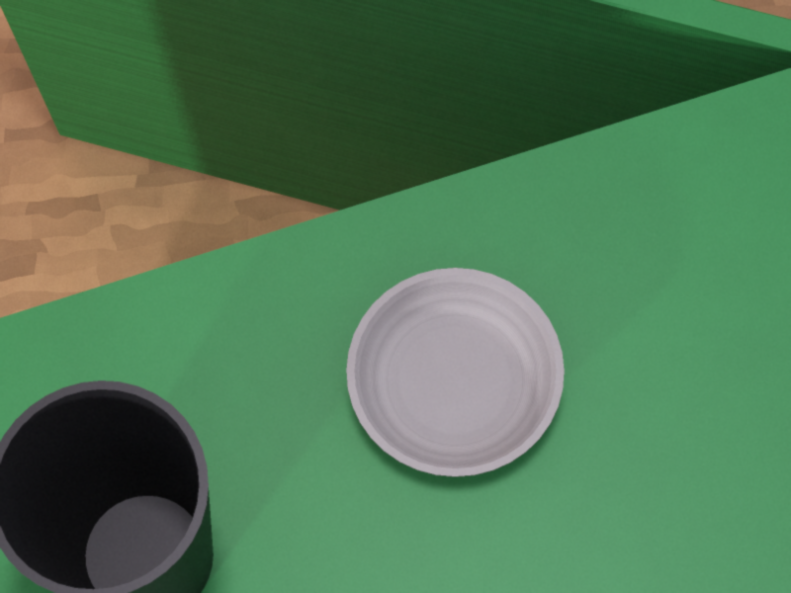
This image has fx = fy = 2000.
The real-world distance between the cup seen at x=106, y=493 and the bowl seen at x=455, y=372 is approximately 14 centimetres.
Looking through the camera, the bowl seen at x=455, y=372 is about 77 centimetres away.
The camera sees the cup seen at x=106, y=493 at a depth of 74 centimetres.
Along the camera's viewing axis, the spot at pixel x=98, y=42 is 102 centimetres out.
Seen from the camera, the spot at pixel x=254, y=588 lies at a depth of 75 centimetres.
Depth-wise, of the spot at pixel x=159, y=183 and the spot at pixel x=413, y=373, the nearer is the spot at pixel x=413, y=373.
